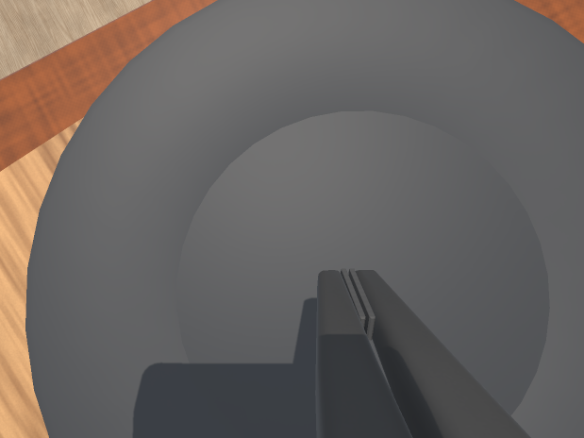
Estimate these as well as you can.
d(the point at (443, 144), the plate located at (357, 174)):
3.9 centimeters
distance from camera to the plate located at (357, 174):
17.5 centimeters
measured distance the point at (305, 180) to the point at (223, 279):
5.5 centimeters
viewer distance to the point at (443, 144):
17.9 centimeters
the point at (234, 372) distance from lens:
16.5 centimeters
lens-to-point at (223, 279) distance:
16.8 centimeters
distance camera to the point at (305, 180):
17.3 centimeters
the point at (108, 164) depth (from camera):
15.9 centimeters
